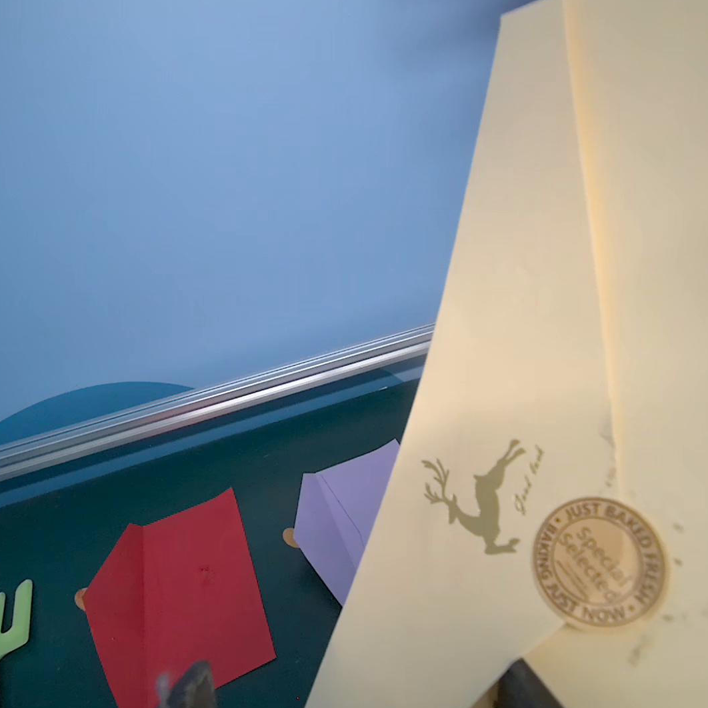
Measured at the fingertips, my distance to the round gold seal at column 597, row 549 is 2.3 inches.
